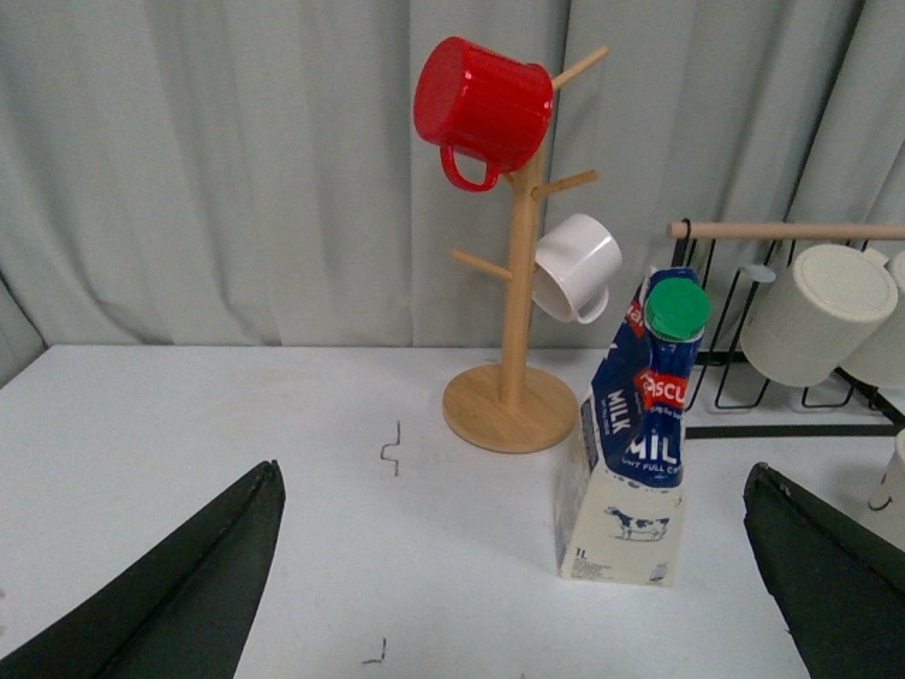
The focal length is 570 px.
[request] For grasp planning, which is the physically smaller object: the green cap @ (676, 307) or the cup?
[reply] the green cap
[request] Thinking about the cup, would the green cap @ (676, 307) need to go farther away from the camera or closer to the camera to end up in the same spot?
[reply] farther
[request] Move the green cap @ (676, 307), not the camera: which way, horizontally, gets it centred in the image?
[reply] left
